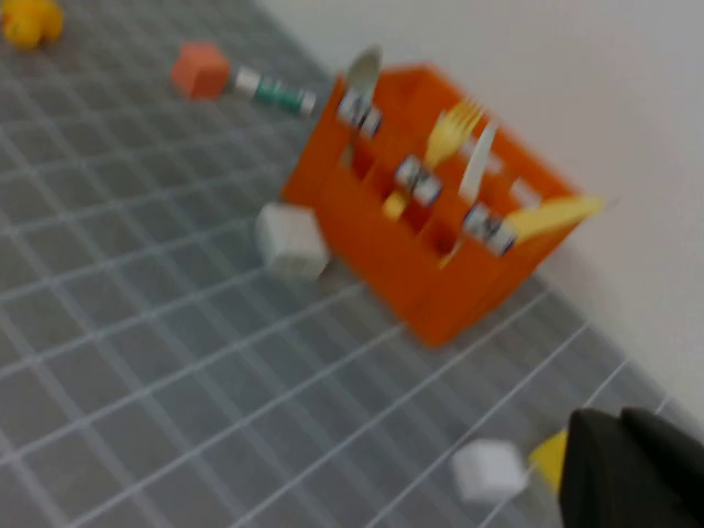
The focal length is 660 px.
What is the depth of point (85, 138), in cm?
52.7
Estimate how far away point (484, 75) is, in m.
0.672
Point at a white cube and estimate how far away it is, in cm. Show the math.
Location: (289, 239)
Edges: (277, 204), (303, 277)
Apparent size = sqrt((303 - 277)**2 + (277 - 204)**2) = 77 px
True size ~ 6.4 cm
Depth = focal length * true size / apparent size = 660 * 6.4 / 77 = 54.9 cm
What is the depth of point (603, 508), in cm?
9.5
